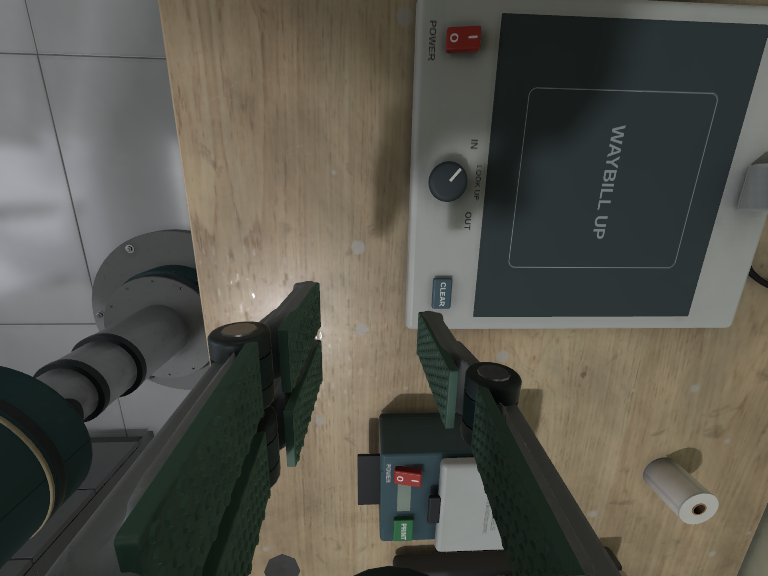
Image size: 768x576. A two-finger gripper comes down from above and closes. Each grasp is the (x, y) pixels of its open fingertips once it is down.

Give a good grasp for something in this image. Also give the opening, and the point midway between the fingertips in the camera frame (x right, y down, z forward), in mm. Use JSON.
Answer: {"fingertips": [[443, 149], [444, 214]], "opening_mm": 53, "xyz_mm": [51, -90, 289]}

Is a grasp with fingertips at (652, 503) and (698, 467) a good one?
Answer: Yes

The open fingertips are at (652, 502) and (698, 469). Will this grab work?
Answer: Yes

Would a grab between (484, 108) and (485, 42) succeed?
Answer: No

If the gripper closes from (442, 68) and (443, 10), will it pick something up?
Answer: No

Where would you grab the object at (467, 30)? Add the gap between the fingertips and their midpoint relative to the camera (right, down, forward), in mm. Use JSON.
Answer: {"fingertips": [[459, 69], [463, 11]], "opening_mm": 38, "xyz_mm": [60, -191, 263]}

